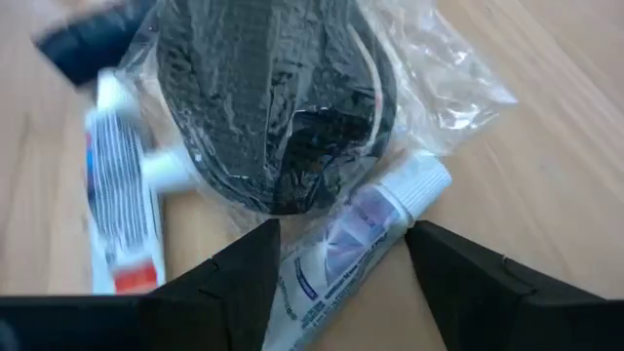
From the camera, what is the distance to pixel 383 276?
99 mm

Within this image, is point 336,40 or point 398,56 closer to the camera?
point 336,40

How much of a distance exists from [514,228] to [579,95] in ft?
0.184

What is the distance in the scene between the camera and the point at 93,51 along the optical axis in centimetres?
12.6

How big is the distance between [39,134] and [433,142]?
174 mm

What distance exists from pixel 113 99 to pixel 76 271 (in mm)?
66

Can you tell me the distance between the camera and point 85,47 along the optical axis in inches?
4.90

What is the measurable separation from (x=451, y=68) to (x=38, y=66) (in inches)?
7.99

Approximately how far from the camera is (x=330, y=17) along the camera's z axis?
0.339ft

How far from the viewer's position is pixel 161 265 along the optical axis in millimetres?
103

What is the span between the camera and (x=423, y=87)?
11.9 cm

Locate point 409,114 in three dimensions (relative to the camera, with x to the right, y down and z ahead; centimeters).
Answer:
(3.5, -2.3, 11.5)

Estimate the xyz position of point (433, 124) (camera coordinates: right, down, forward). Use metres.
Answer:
(0.044, -0.019, 0.114)

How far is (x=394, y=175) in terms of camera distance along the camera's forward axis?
0.316 ft

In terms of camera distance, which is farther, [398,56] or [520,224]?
[398,56]

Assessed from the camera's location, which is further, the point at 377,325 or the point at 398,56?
the point at 398,56

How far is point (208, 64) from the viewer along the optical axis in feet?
0.340

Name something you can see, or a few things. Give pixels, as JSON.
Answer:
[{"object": "clear tube", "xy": [356, 239]}]
